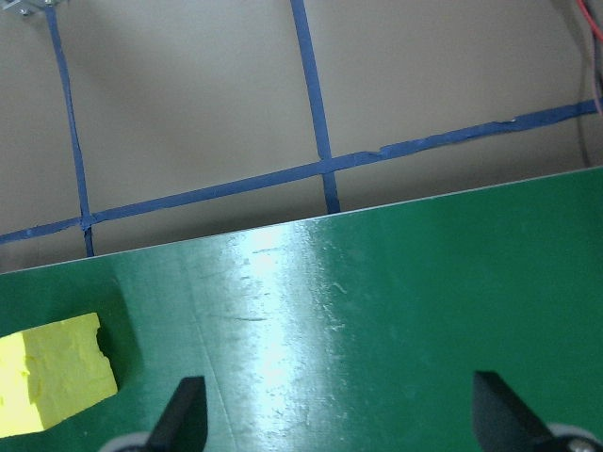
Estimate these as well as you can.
i need the depth for the spot at pixel 380,375
Tell me briefly.
Roughly 24.7 centimetres from the viewpoint.

i need the depth for the spot at pixel 178,282
Tell me briefly.
Roughly 29.4 centimetres from the viewpoint.

i need the depth for the spot at pixel 98,400
Tell me briefly.
Roughly 30.0 centimetres from the viewpoint.

i need the depth for the spot at pixel 333,258
Tell me briefly.
Roughly 25.6 centimetres from the viewpoint.

i need the depth for the spot at pixel 222,69
Tell me briefly.
Roughly 35.4 centimetres from the viewpoint.

i need the depth for the spot at pixel 128,367
Tell me briefly.
Roughly 31.1 centimetres from the viewpoint.

Estimate the camera's range to the spot at pixel 302,137. Answer in a sentence.
The camera is 33.2 centimetres from the spot at pixel 302,137.

